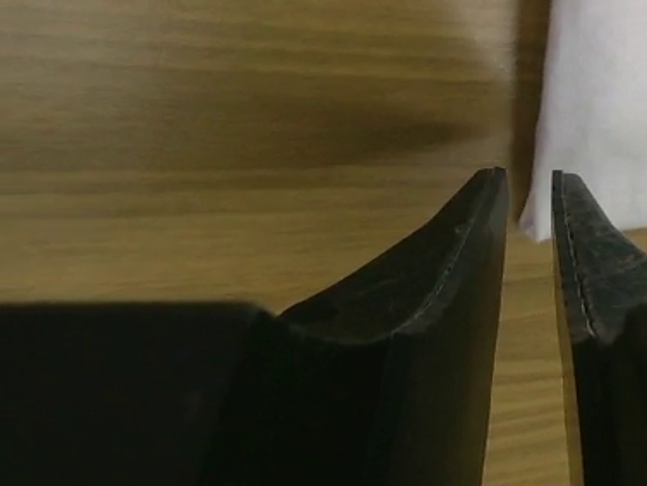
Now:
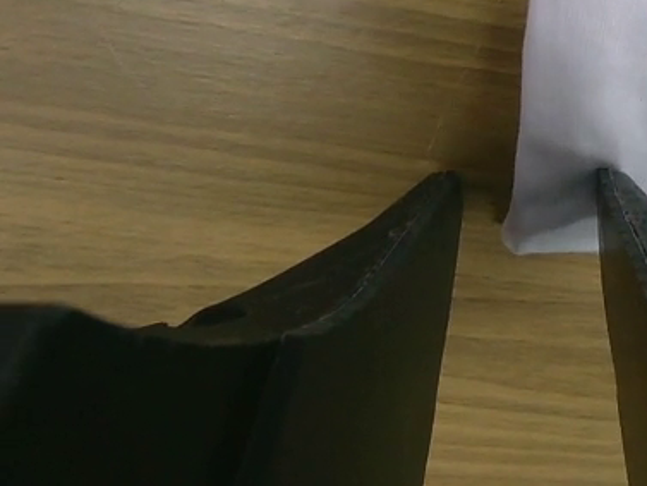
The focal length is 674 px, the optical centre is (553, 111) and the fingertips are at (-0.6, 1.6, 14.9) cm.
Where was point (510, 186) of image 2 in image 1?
[528, 183]
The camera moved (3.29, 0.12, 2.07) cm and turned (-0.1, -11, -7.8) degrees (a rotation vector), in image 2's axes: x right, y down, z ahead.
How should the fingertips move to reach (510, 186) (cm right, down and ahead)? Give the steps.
Match in image 1: (528, 183)
Lens distortion: small
Corrected for the turn = (528, 183) rotated by (0.1, 11, 7.8) degrees = (648, 187)
Shift in x = 648 − 510 = 138 px
Pixels from centre = 648 − 553 = 95 px
Depth = (focal length × move right − pixels from centre × move ahead) / shift = (674 × 3.29 − 95 × 2.07) / 138 = (2217.46 − 196.65) / 138 = 2020.81 / 138 = 14.6 cm
Right of the camera = (x − centre x) × depth / focal length = (510 − 553) × 14.6 / 674 = -0.9 cm
Down from the camera = (y − centre y) × depth / focal length = (186 − 111) × 14.6 / 674 = 1.6 cm
Offset = (right, down, depth) − fingertips = (-0.9, 1.6, 14.6) − (-0.6, 1.6, 14.9) = (-0.3, 0.0, -0.3) cm
Between the fingers? yes
